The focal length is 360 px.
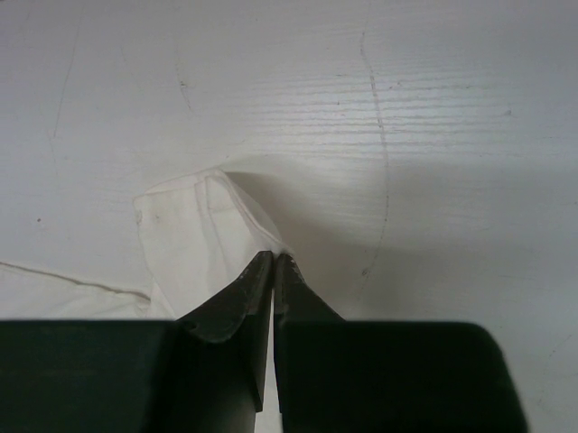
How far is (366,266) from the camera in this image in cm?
21.1

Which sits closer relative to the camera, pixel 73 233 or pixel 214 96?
pixel 214 96

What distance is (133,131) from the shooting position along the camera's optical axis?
0.24 m

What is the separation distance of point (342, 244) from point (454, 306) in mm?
72

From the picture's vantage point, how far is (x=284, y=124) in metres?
0.21

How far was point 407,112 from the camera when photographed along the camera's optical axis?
189 millimetres

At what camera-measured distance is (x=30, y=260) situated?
29.8 cm

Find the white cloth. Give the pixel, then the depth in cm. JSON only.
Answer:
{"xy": [191, 234], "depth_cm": 22.2}

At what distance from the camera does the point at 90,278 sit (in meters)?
0.28

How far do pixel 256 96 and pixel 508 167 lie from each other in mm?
144

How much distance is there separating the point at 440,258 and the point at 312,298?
0.428 feet

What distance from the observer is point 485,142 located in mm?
180

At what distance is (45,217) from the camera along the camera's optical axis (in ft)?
0.93

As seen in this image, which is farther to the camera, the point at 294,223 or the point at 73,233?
the point at 73,233

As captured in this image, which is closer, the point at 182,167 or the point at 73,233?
the point at 182,167

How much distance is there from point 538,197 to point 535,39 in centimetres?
7.6

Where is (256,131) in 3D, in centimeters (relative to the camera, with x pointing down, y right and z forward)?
(-5.6, -2.0, 21.6)

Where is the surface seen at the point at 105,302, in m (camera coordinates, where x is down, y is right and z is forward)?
(0.064, -0.147, 0.280)
